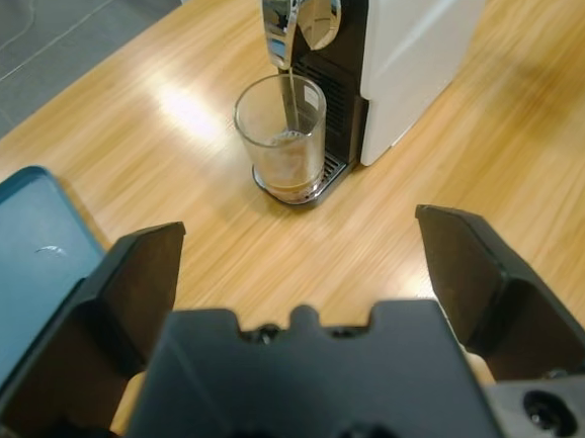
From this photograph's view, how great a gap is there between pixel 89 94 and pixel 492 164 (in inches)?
20.42

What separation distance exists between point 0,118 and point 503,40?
2143 millimetres

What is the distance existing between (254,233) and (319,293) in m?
0.09

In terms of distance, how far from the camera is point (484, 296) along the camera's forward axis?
77 mm

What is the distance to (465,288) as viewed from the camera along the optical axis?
8.6 centimetres

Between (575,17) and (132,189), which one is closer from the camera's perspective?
(132,189)

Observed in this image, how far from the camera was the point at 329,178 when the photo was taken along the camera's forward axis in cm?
30.6

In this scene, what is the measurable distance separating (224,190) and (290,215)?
0.08 meters

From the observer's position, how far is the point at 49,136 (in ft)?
1.33

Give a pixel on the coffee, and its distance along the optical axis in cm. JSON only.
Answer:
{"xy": [288, 185], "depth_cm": 27.8}

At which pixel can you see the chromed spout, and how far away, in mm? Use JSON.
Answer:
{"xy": [293, 17], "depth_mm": 187}

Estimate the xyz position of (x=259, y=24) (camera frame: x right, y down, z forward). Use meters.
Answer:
(-0.048, -0.281, 0.462)

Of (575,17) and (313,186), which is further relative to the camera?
(575,17)

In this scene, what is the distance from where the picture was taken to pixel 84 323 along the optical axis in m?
0.07

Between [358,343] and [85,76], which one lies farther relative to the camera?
[85,76]

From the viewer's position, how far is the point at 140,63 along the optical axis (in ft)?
1.48

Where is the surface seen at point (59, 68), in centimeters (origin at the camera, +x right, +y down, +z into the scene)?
(-125.7, -81.0, 168.4)

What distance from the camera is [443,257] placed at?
0.10 metres

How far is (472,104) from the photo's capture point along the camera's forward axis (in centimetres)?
35.9

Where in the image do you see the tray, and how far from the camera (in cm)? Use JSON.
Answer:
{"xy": [17, 267], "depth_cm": 32.2}

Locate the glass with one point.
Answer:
[281,135]
